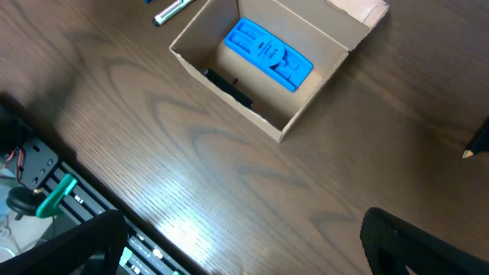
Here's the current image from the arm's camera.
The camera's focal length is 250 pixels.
**Question:** What is the lateral distance, with direction, from the gripper tips to the blue stapler?
A) right: 3.8 cm
B) left: 3.8 cm
**Answer:** A)

**Question:** In the picture from the camera on the wrist, what's the up/down difference between the blue stapler and the gripper's direction line?
A) down: 2.9 cm
B) up: 2.9 cm
**Answer:** B)

**Question:** If the hand keeps moving straight where it points, how far until the fingertips are level with the blue stapler?
A) 33.5 cm
B) 15.7 cm
C) 71.7 cm
**Answer:** A)

